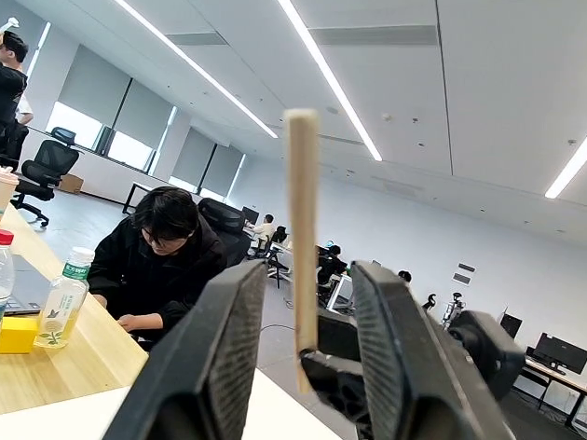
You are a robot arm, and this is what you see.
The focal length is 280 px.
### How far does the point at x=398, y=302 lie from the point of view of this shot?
66 millimetres

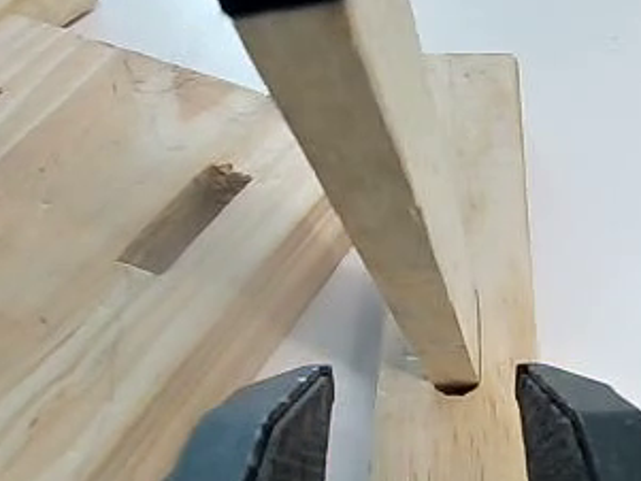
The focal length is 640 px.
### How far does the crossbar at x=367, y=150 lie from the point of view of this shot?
74 millimetres

